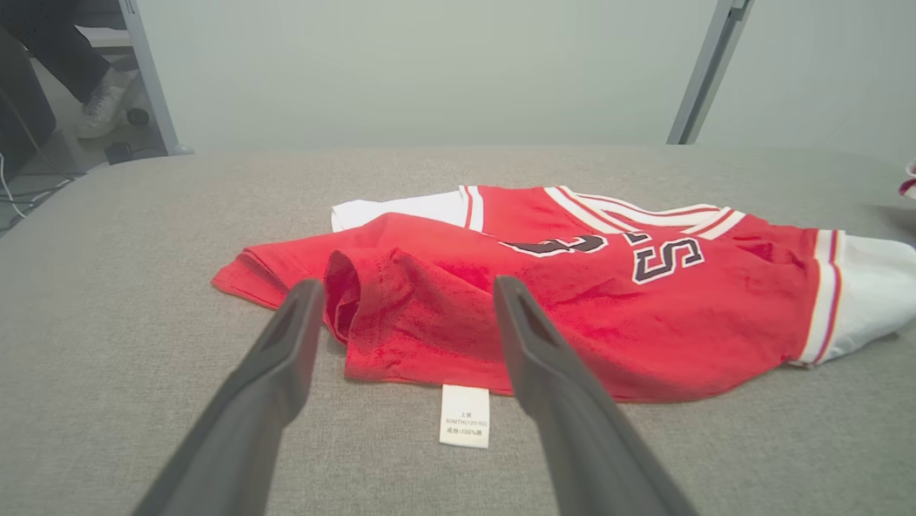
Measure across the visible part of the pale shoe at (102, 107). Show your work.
Physical size: about 27.0 cm
Edge pixels: (92, 138), (115, 70)
Size in pixels = sqrt((115 - 92)^2 + (138 - 70)^2) = 72 px
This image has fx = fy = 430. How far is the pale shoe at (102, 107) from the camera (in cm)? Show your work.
Depth = focal length * physical size / size in pixels = 430 * 27.0 / 72 = 161.2 cm
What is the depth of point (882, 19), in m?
0.731
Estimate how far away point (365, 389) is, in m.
0.244
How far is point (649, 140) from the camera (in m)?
0.868
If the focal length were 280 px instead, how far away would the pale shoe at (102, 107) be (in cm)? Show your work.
Depth = focal length * physical size / size in pixels = 280 * 27.0 / 72 = 105.0 cm
